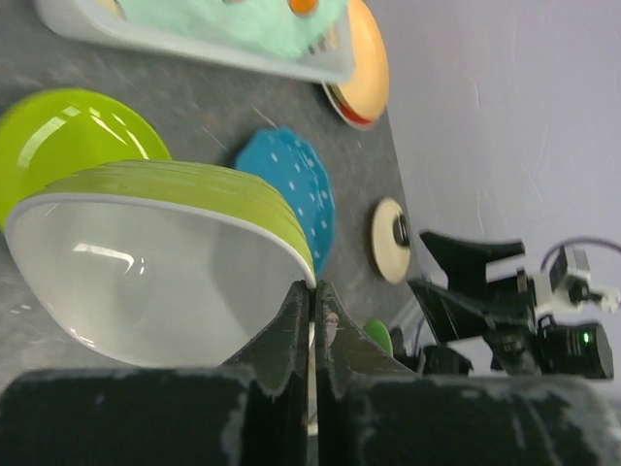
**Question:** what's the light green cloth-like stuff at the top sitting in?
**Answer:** a white plastic bin

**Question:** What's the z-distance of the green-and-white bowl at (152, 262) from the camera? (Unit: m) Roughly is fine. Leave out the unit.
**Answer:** 0.18

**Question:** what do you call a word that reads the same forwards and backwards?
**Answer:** a palindrome

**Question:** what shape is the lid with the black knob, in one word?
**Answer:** round

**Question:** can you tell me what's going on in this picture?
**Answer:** a gripper is holding a bowl over a grey surface with colourful plates, a white bin and a lid on it, while another robot arm is off to the right.

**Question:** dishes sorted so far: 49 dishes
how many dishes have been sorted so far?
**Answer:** 49 dishes

